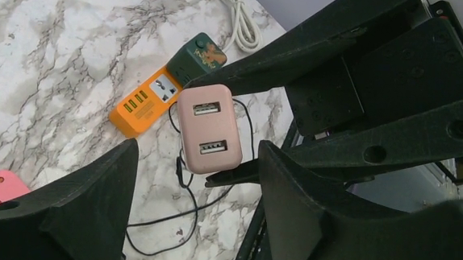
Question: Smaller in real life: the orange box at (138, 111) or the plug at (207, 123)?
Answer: the plug

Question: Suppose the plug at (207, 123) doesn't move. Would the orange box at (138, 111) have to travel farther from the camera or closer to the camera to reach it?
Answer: closer

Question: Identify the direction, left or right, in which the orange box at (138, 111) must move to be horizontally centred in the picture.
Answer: right

